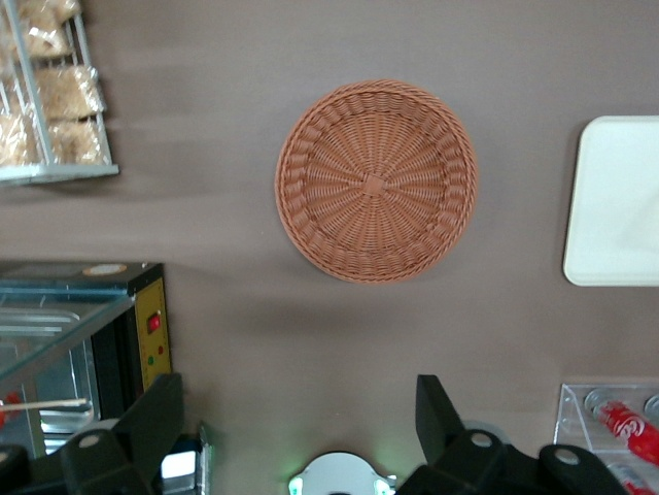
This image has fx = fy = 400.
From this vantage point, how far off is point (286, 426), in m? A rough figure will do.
0.74
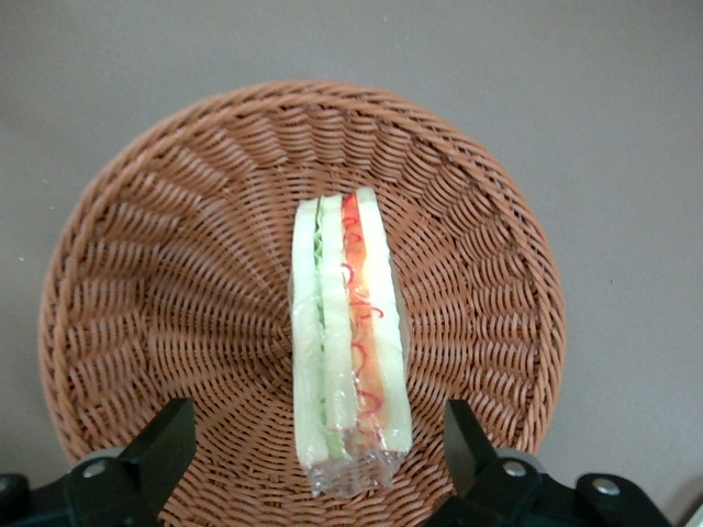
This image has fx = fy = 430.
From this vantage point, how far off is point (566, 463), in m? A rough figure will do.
0.32
